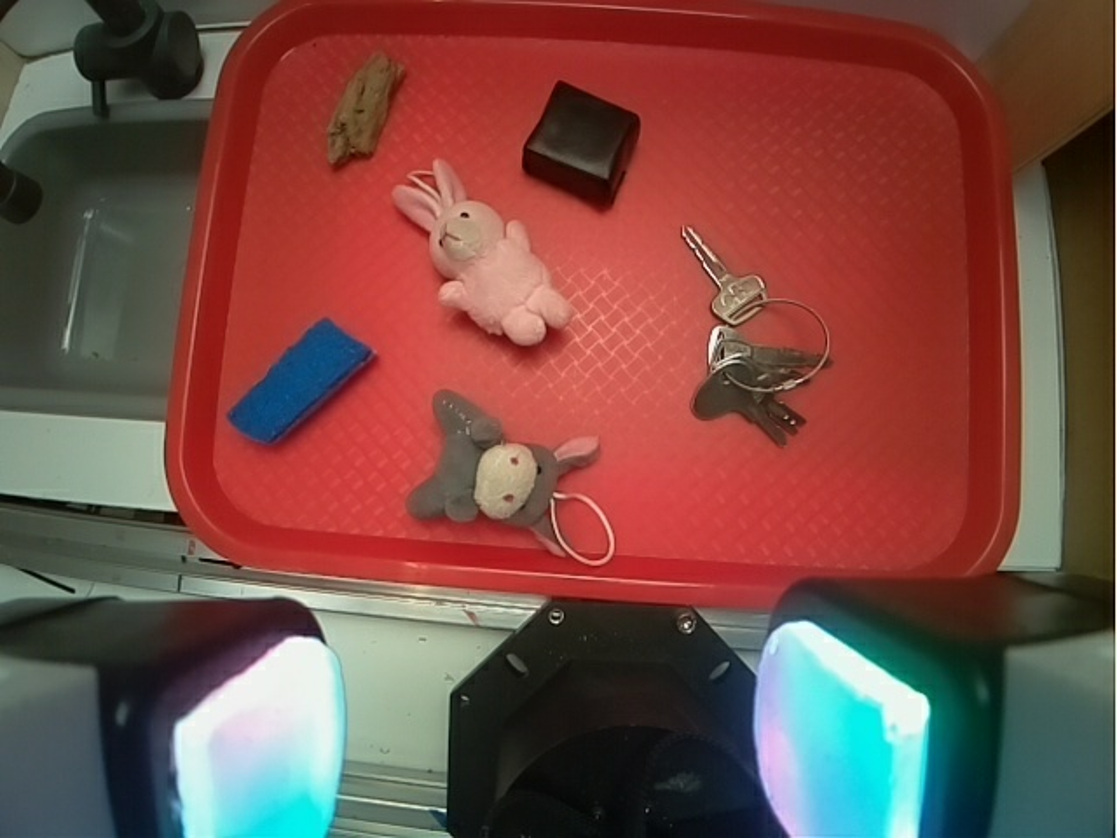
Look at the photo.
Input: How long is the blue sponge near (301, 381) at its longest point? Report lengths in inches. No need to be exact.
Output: 3 inches
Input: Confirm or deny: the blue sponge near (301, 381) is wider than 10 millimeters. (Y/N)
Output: Y
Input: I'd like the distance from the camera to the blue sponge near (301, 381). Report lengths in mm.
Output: 270 millimeters
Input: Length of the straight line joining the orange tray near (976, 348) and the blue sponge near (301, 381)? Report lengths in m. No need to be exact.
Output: 0.33 meters
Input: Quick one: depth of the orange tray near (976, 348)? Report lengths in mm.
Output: 277 millimeters
